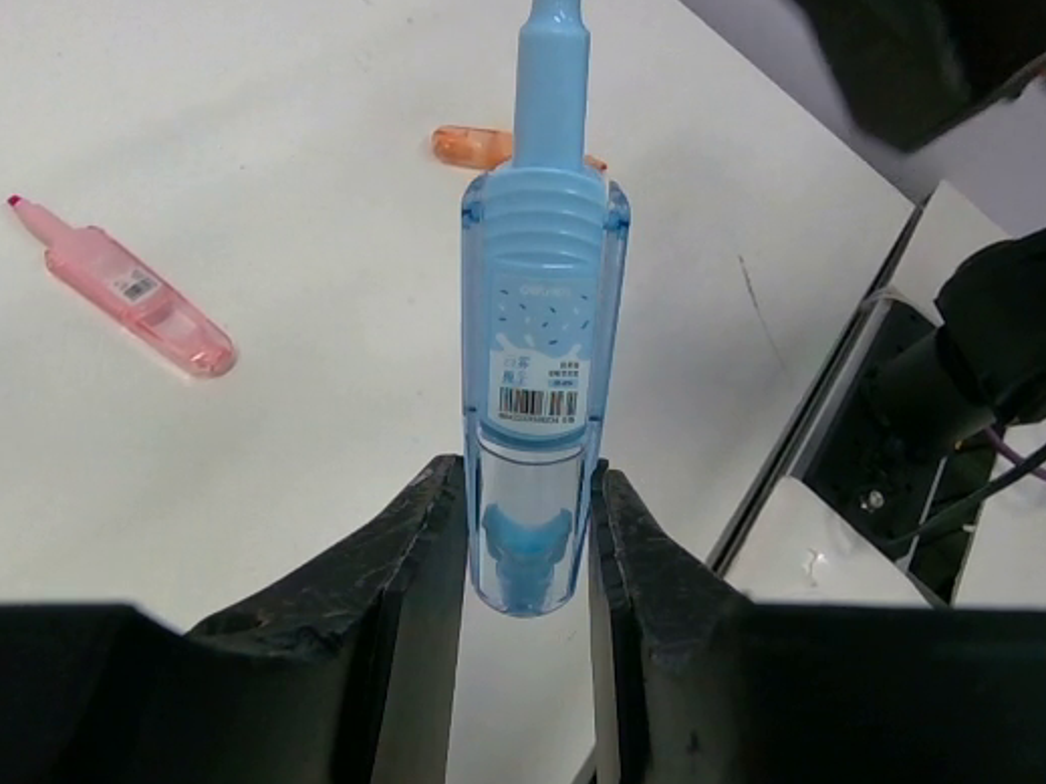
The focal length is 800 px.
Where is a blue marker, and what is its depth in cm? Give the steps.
Position in the image: (545, 224)
Edges: (464, 277), (621, 277)
Span in the image = 621 - 464 = 157 px
Real span: about 2.6 cm
Distance = focal length * real span / span in the image = 800 * 2.6 / 157 = 13.2 cm
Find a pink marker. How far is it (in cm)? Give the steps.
Position in the image: (83, 256)
Edges: (8, 199), (231, 368)
Span in the image = sqrt((231 - 8)^2 + (368 - 199)^2) = 280 px
Real span: about 11.7 cm
Distance = focal length * real span / span in the image = 800 * 11.7 / 280 = 33.4 cm
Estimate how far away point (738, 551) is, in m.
0.40
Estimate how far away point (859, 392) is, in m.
0.48
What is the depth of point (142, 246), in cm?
34.7
